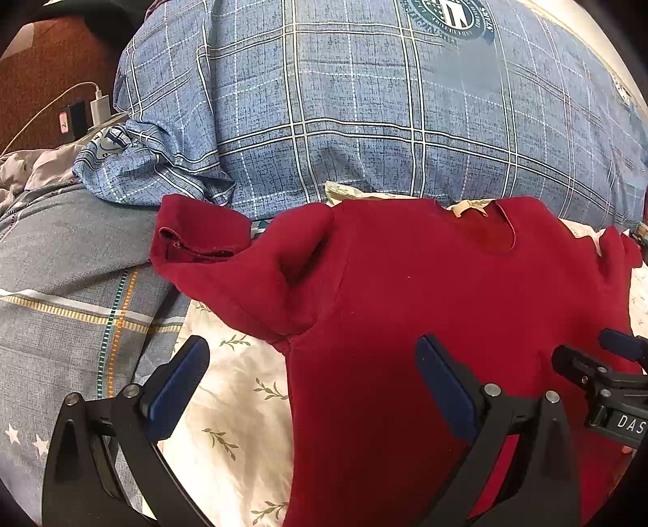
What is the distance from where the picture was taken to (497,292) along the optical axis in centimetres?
16.0

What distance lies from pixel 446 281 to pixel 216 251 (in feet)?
0.569

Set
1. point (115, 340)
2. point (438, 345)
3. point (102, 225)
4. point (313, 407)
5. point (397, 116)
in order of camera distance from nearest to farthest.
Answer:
1. point (438, 345)
2. point (313, 407)
3. point (115, 340)
4. point (102, 225)
5. point (397, 116)

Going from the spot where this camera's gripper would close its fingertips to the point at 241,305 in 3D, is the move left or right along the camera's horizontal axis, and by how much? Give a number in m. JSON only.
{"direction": "left", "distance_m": 0.038}

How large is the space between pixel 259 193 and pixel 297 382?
261 millimetres

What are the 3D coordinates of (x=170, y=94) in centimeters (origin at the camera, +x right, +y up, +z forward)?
(-20.5, 24.8, 25.7)

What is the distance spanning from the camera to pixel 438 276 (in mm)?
179

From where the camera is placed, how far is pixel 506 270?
0.177 m

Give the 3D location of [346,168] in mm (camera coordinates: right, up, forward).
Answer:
(42, 117, 286)

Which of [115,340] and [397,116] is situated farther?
[397,116]

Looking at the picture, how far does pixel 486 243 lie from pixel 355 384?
19.5cm

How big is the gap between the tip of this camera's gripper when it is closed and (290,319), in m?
0.019

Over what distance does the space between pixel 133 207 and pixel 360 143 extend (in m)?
0.275

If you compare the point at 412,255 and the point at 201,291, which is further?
the point at 412,255

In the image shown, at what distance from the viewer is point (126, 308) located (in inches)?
6.72

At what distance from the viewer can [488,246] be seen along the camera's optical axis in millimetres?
204

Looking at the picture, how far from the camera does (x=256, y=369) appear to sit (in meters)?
0.148

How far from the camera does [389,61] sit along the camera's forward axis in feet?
0.729

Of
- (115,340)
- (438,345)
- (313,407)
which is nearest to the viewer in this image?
(438,345)

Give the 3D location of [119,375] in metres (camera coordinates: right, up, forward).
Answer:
(-0.154, -0.089, 0.141)

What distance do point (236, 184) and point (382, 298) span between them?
0.824ft

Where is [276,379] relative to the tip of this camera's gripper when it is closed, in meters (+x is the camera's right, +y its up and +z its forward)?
(-0.021, -0.035, 0.010)

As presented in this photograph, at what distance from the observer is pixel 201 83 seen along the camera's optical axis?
22.6 centimetres

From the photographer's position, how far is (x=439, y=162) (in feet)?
0.861

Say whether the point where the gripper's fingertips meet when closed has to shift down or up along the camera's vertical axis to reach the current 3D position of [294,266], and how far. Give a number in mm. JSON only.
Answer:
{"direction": "up", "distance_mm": 34}

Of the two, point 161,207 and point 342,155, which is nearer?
point 161,207

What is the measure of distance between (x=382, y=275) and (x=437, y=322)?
0.055m
